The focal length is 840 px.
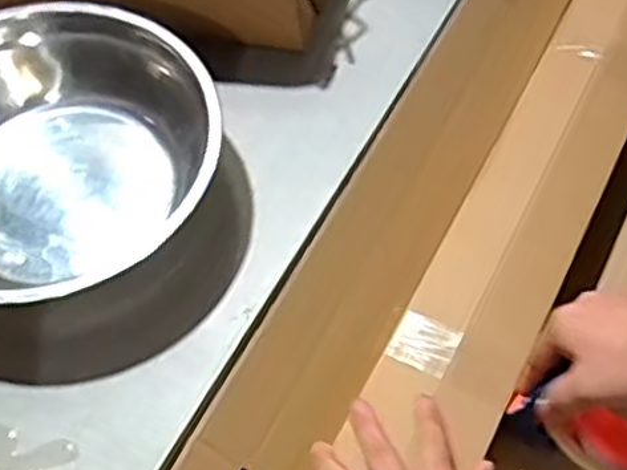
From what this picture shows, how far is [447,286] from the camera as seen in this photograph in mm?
673

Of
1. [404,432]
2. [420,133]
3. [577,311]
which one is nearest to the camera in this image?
[577,311]

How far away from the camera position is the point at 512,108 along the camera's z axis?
2.369ft

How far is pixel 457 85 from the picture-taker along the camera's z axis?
721 millimetres

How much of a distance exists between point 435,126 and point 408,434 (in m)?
0.27

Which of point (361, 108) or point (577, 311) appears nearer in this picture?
point (577, 311)

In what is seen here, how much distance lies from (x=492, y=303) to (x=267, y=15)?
0.30 metres

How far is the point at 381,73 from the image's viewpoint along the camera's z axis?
72.3cm

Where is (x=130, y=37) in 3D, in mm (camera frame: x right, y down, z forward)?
(-140, -153, 686)

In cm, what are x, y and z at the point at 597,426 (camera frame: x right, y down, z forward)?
(19.3, 13.1, 54.9)

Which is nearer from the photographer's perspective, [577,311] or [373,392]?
[577,311]

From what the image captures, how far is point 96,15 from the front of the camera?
68.3cm

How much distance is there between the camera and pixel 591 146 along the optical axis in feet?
2.28

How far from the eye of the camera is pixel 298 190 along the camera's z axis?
0.68m

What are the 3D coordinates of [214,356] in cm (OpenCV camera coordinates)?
(-6.9, 8.7, 60.4)

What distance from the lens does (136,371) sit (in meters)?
0.61

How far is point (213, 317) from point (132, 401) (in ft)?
0.27

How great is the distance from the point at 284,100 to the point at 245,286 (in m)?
0.17

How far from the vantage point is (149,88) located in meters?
0.70

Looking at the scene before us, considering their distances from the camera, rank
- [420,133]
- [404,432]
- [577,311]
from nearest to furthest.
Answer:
[577,311] → [404,432] → [420,133]

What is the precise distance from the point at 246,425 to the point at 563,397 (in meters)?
0.24

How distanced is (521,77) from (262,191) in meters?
0.26

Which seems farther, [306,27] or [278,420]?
[306,27]
